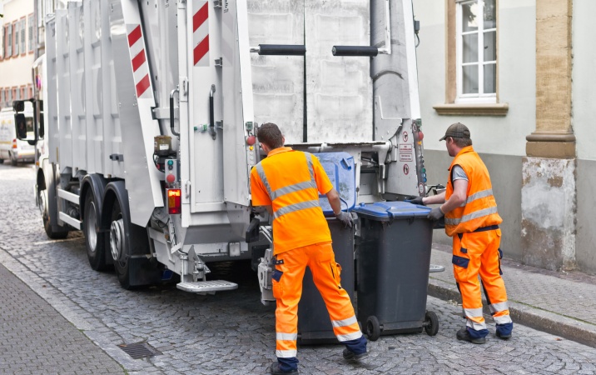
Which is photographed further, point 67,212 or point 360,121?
point 67,212

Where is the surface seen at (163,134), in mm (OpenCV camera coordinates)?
(-1078, -424, 7137)

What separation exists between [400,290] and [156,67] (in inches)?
108

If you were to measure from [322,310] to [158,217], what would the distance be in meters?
1.84

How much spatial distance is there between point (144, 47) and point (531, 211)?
4.08 meters

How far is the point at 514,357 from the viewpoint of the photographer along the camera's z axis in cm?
575

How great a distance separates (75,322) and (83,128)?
3.19 metres

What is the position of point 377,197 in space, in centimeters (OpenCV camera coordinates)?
(65, 9, 732)

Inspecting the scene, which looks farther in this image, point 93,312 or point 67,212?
point 67,212

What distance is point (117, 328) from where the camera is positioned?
6.75 m

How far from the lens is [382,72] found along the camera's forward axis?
7121 mm

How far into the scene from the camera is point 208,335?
6.53 meters

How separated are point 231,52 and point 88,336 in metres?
2.29

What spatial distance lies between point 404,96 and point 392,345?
2013 millimetres

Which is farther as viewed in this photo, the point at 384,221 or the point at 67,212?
the point at 67,212

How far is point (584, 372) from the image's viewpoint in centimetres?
546

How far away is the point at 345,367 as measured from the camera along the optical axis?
18.3 ft

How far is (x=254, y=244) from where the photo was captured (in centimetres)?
680

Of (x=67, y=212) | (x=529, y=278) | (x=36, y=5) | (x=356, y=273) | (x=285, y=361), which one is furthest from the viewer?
(x=36, y=5)

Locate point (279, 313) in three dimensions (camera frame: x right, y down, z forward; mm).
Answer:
(-115, 775, 5469)

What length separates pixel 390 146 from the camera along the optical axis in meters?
7.11

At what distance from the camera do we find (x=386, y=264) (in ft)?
19.8

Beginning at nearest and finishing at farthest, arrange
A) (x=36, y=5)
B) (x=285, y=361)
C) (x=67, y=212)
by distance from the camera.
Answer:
(x=285, y=361), (x=67, y=212), (x=36, y=5)
